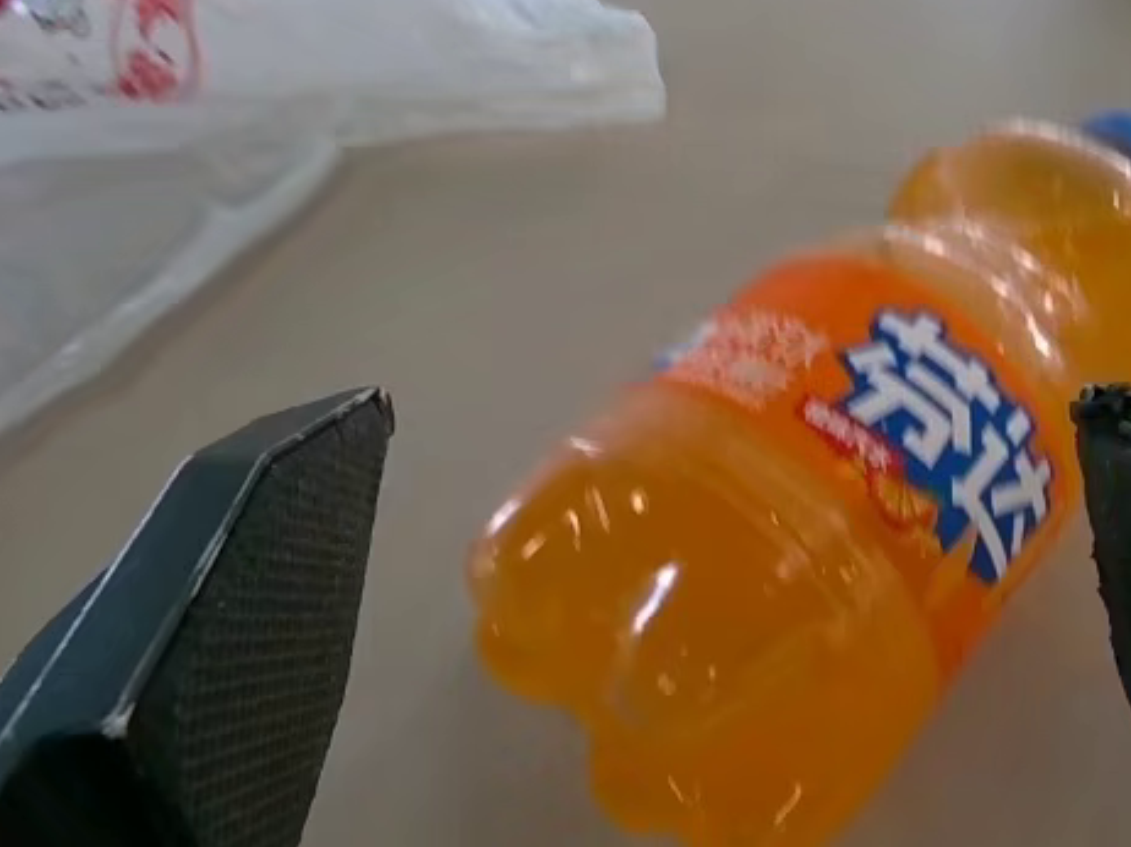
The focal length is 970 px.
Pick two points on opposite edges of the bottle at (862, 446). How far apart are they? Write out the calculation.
Actual size ~ 5.4 cm
Opposite edges: (726, 310), (1008, 592)
Apparent size = sqrt((1008 - 726)**2 + (592 - 310)**2) = 399 px
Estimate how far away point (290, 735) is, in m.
0.074
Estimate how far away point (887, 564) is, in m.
0.113
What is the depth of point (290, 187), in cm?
24.9
